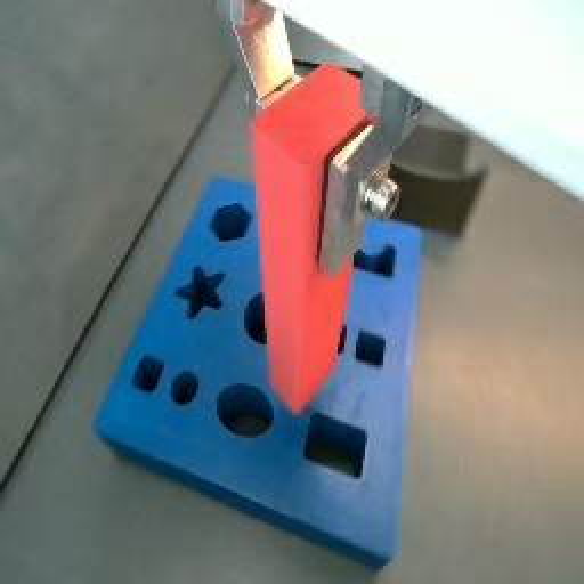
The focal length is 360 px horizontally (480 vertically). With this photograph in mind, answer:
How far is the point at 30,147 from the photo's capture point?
34.8 centimetres

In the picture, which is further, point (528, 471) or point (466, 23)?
point (528, 471)

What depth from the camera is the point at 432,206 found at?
1.329ft

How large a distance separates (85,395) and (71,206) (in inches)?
5.87

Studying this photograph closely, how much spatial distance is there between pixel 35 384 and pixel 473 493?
39.2cm

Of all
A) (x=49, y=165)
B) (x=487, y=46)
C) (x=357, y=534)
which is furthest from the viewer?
(x=49, y=165)

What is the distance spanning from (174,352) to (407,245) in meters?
0.23

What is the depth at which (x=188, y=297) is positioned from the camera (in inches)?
13.49

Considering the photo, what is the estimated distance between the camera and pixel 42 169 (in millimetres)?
353

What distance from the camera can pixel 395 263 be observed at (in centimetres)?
33.9

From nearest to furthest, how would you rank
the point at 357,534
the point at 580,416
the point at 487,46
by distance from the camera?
the point at 487,46 < the point at 357,534 < the point at 580,416

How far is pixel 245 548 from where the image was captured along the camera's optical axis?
27.9 cm

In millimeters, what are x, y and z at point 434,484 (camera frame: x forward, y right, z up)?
(296, 125, -119)

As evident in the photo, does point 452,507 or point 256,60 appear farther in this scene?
point 452,507

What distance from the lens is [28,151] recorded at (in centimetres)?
34.6

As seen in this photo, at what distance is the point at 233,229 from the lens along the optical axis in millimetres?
402

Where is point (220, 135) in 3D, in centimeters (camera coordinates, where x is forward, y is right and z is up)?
(51.8, -9.4, 17.3)

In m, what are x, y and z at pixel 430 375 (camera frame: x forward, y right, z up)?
(0.341, 0.139, -0.058)

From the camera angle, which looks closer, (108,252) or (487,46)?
(487,46)

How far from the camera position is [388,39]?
75 mm

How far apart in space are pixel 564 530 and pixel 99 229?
479mm

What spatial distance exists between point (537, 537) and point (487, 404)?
0.08m

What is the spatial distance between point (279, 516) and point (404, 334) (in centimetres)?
15.1
